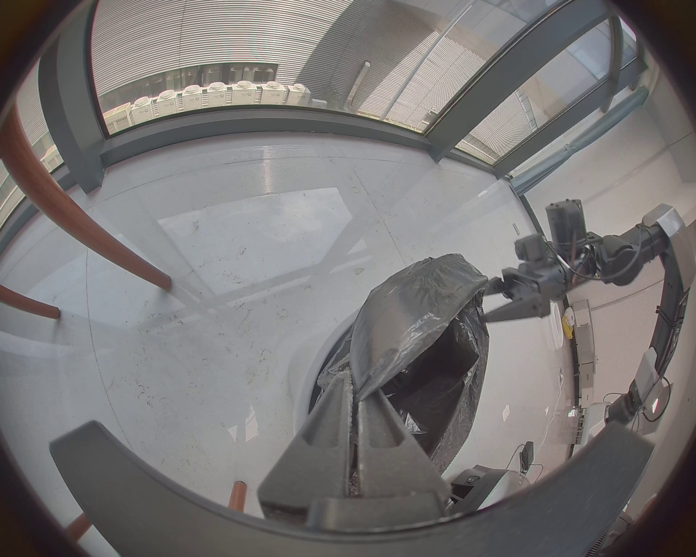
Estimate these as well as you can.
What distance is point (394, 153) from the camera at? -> 740 mm
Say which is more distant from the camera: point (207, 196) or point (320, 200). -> Point (320, 200)
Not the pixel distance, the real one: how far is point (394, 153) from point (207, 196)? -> 755 mm
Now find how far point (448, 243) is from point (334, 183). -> 487 mm
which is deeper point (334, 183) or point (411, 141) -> Point (411, 141)
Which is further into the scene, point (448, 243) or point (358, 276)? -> Point (448, 243)
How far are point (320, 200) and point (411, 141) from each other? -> 689 mm
